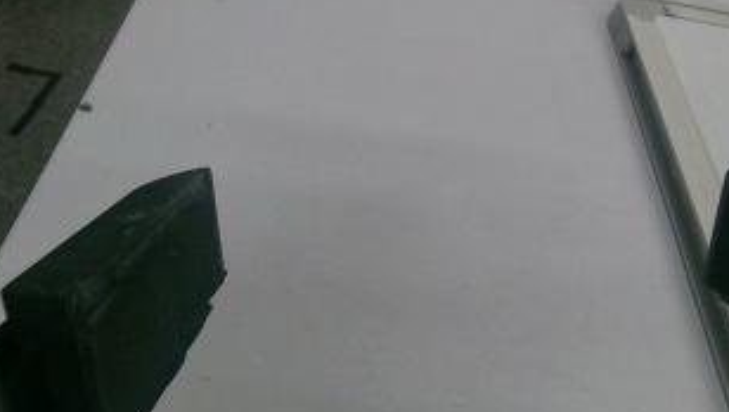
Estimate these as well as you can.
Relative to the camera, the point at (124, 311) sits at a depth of seven centimetres.
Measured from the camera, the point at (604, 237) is nineteen centimetres away.
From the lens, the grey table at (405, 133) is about twenty centimetres away.
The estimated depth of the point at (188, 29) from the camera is twenty-two centimetres.
